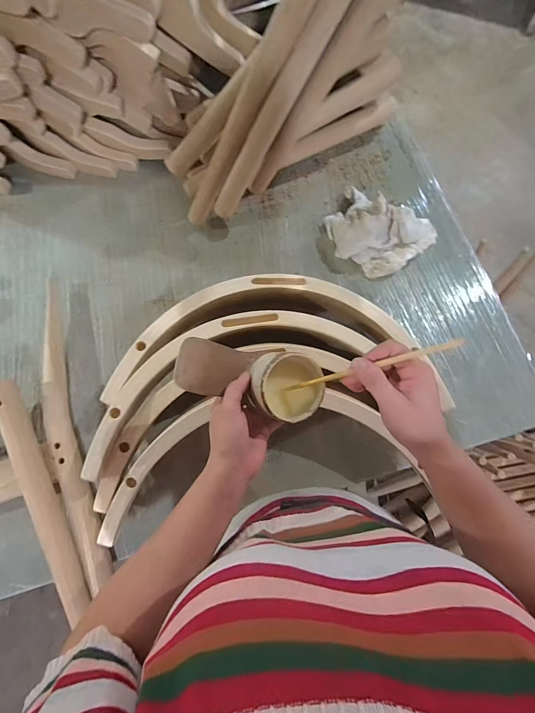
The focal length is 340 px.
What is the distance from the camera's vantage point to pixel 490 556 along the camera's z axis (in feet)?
1.053

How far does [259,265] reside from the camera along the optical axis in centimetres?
64.4

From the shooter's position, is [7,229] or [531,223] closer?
[7,229]

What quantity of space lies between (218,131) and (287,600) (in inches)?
23.75

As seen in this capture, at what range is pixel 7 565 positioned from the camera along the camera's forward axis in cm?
50.8

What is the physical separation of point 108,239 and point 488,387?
0.756m

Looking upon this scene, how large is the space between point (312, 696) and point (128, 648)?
0.192 metres

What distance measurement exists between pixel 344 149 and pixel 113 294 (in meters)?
0.563

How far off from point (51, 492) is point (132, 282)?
37.4cm

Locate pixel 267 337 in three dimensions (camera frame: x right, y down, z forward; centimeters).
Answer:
(0.0, -3.0, 52.5)

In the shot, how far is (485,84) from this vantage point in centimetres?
174.0

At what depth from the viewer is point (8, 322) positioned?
0.619 meters

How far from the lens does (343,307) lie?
54.4 centimetres

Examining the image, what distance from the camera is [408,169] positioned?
0.694 meters

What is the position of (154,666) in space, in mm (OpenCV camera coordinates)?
(-69, 190, 205)

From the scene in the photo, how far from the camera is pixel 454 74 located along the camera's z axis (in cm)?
176.0

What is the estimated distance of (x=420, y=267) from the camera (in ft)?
2.097

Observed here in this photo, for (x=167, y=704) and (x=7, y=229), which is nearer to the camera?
(x=167, y=704)

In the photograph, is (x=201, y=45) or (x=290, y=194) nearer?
(x=201, y=45)

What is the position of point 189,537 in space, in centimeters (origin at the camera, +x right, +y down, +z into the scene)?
(-7.8, 18.0, 33.4)

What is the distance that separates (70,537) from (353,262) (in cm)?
65.3

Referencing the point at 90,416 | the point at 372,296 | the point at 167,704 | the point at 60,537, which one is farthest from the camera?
the point at 372,296

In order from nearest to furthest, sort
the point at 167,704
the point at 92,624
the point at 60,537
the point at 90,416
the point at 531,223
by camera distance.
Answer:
1. the point at 167,704
2. the point at 92,624
3. the point at 60,537
4. the point at 90,416
5. the point at 531,223
